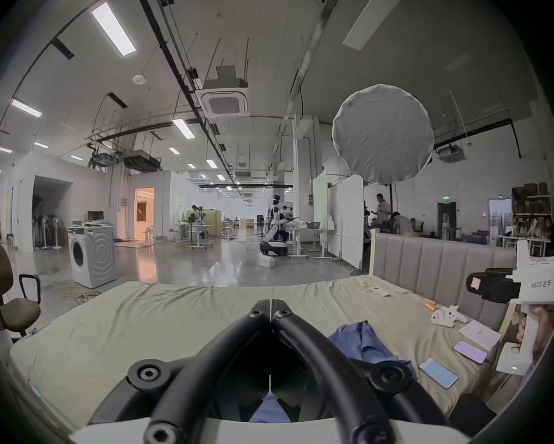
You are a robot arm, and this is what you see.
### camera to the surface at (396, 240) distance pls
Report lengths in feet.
3.4ft

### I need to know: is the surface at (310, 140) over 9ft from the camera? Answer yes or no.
yes

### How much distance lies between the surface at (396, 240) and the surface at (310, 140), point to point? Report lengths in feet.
20.4ft

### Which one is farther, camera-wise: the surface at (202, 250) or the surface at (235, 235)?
the surface at (235, 235)

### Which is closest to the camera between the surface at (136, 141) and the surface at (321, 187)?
the surface at (321, 187)

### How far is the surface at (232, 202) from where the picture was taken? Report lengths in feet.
25.2ft

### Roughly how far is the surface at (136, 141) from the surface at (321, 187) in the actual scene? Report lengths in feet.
25.1ft

